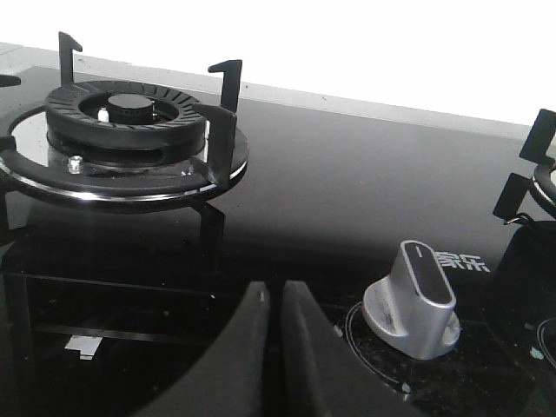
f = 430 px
pixel (x=303, y=327) camera depth (m) ... 0.09
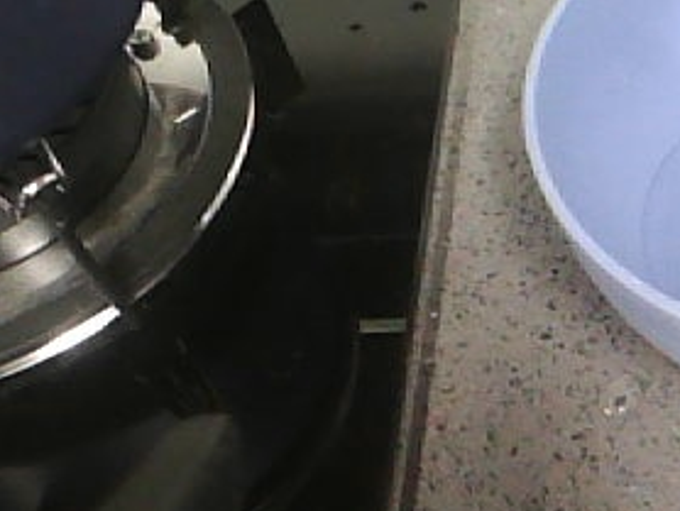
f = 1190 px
pixel (x=505, y=167) camera depth (m) ... 0.36
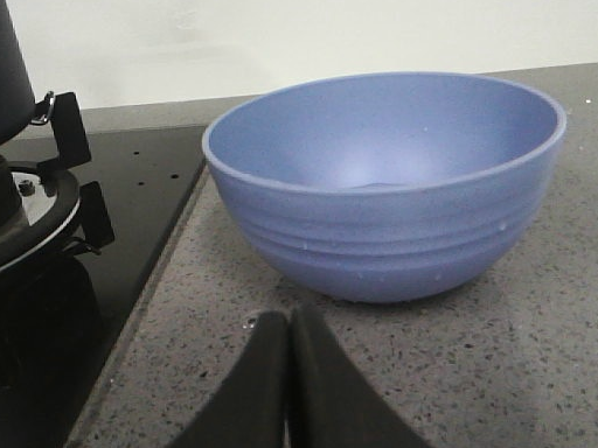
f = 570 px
pixel (x=348, y=60) camera depth (m) ... 0.57
